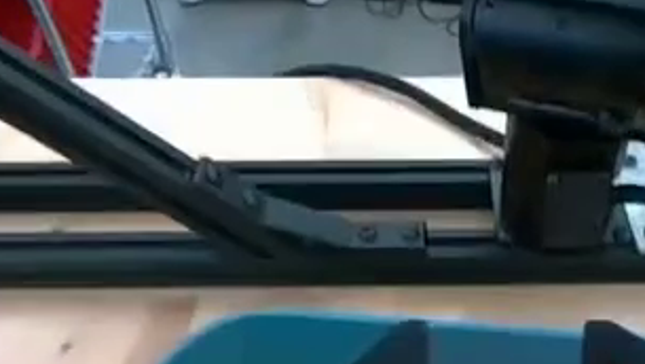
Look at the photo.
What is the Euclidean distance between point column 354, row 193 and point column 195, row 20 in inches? 76.0
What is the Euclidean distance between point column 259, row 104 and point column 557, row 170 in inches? 8.9
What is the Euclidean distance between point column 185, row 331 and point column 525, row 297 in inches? 6.1
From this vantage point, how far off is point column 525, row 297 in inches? 12.0
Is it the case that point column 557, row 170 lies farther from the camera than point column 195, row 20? no
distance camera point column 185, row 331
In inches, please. 12.4
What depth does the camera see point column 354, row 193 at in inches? 13.5
